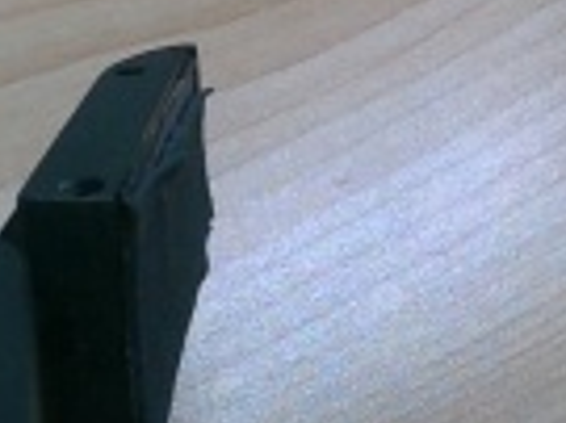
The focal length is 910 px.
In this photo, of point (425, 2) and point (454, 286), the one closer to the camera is point (454, 286).
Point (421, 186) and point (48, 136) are 65 mm apart.
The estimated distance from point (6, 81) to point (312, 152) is 54 mm.
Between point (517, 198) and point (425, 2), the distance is 47 mm.
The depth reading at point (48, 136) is 153 mm.
